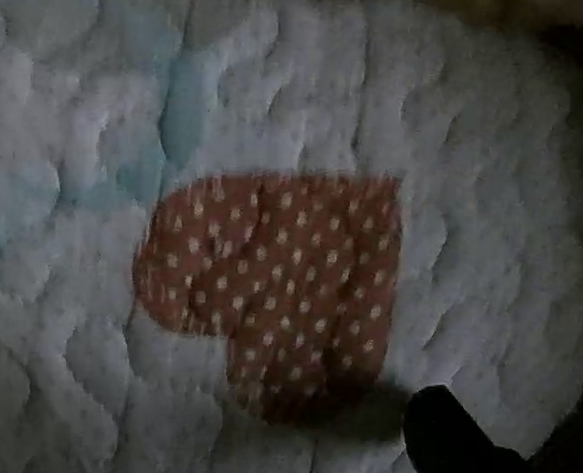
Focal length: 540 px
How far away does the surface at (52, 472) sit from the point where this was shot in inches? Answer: 4.4 inches
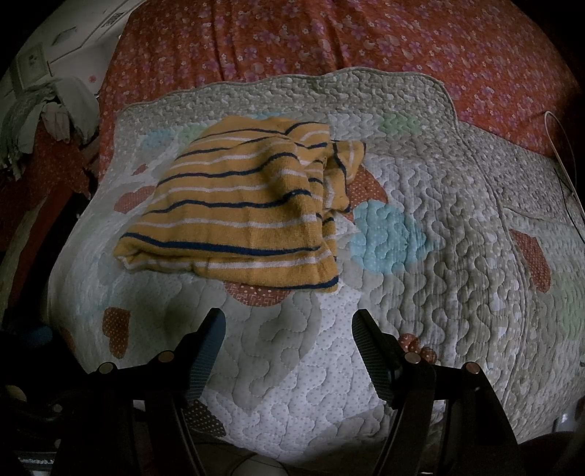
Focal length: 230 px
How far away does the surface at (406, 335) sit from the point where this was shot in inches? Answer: 6.7 inches
